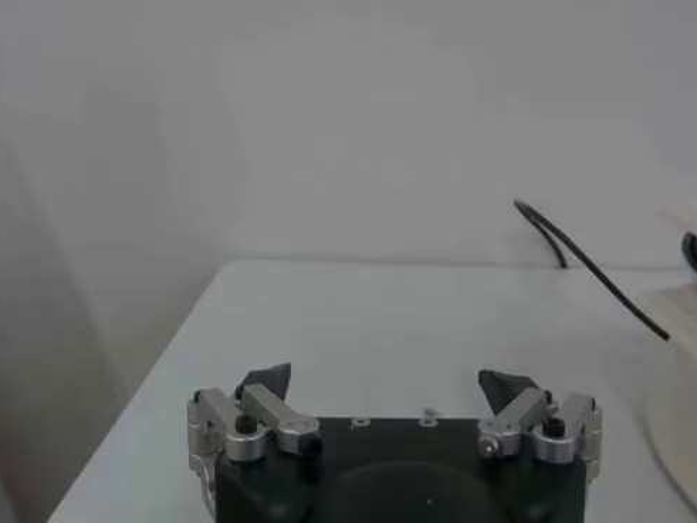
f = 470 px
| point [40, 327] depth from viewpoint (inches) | 26.3 |
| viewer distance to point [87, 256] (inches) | 24.5 |
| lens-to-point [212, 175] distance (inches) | 22.7 |
